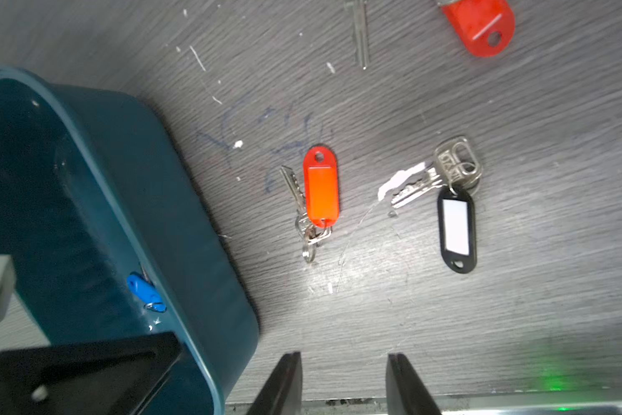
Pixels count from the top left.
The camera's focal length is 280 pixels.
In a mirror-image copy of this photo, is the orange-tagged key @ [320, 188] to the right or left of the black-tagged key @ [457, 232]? Right.
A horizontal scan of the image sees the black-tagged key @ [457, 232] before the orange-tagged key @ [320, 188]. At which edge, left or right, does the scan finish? Left.
